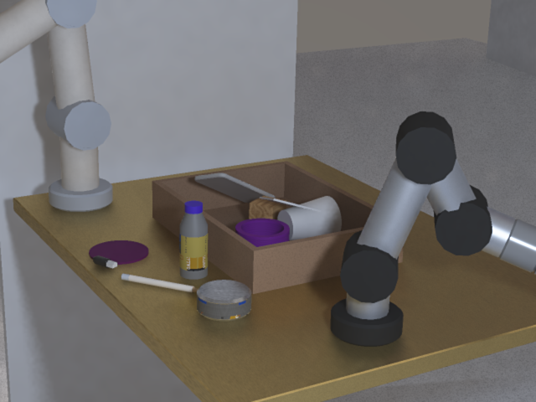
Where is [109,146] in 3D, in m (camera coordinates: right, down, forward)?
(-0.346, -0.120, 2.262)

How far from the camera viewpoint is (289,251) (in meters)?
1.69

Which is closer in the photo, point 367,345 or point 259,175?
point 367,345

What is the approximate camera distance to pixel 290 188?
2105 millimetres

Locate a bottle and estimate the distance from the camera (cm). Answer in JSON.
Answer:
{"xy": [193, 242], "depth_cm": 170.9}

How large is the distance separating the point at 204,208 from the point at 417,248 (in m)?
0.43

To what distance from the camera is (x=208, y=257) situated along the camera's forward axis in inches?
71.15

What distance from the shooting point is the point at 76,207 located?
6.626 ft

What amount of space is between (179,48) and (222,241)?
672mm

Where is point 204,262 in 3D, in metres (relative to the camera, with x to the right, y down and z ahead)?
(-0.105, 0.103, 1.731)

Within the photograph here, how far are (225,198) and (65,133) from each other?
0.34m

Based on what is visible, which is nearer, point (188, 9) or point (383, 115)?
point (188, 9)

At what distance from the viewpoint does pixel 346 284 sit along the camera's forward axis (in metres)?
1.49

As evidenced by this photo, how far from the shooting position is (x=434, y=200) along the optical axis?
1.48 metres

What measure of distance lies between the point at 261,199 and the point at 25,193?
556mm

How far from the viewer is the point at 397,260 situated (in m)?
1.52

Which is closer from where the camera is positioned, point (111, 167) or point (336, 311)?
point (336, 311)

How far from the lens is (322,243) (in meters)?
1.72

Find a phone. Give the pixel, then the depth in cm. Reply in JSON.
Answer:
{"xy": [232, 187], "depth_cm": 194.9}
